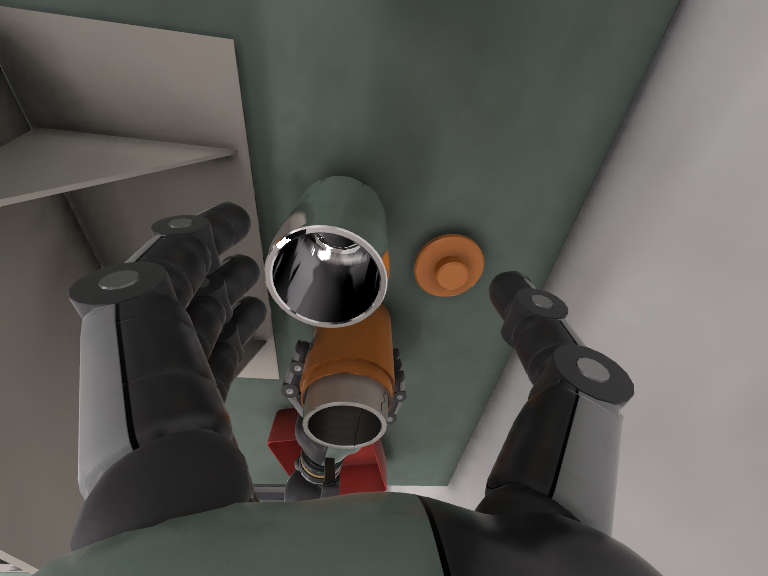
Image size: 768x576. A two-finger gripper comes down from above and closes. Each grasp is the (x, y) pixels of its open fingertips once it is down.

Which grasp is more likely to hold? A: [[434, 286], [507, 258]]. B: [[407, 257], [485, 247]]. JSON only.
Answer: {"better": "B", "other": "slips"}

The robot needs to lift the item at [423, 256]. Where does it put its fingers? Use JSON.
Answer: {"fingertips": [[411, 276], [484, 246]]}

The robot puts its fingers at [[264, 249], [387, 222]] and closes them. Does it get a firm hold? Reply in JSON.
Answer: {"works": true}

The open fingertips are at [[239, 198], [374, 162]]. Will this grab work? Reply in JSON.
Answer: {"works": false, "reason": "misses"}

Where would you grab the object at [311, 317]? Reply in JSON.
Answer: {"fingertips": [[269, 242], [390, 272]]}

